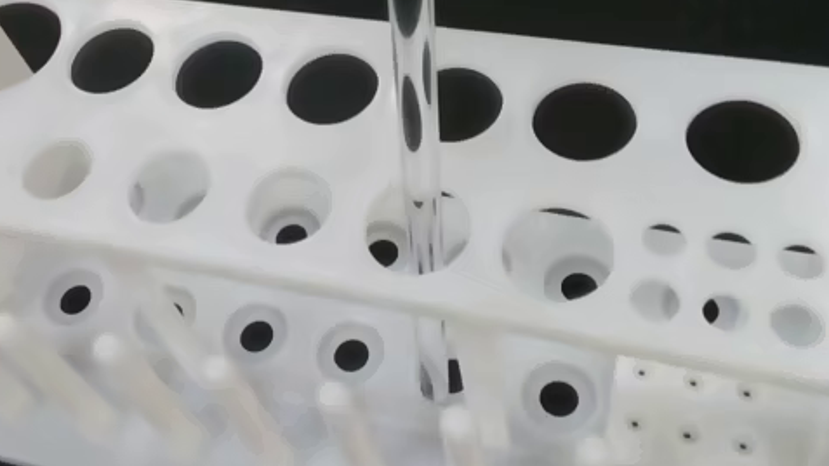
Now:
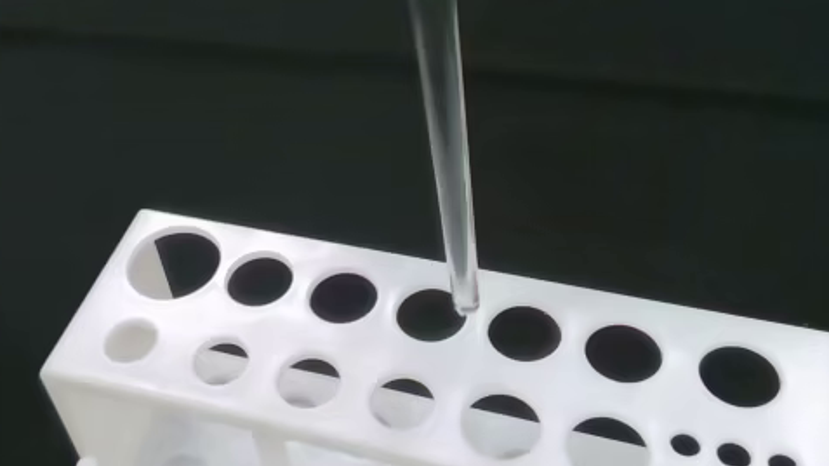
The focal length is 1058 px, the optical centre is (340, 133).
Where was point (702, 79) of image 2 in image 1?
out of view
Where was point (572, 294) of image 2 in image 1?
[517, 47]
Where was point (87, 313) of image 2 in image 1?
out of view
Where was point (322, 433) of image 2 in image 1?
[185, 256]
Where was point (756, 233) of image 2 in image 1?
out of view
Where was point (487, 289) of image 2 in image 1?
[406, 49]
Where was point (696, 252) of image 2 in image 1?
out of view
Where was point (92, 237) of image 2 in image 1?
out of view
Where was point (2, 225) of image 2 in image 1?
out of view
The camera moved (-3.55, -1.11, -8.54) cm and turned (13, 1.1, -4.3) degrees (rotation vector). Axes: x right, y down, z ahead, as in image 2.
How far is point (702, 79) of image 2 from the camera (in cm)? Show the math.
In image 1: out of view, so can't triangulate
Estimated depth ≈ 52.8 cm
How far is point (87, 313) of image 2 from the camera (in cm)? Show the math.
In image 1: out of view, so can't triangulate
Estimated depth ≈ 33.9 cm
